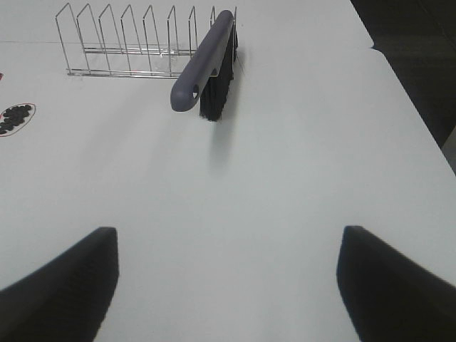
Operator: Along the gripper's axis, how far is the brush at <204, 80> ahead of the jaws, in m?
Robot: 0.340 metres
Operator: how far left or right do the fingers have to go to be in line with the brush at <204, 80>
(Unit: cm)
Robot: 2.1 centimetres to the left
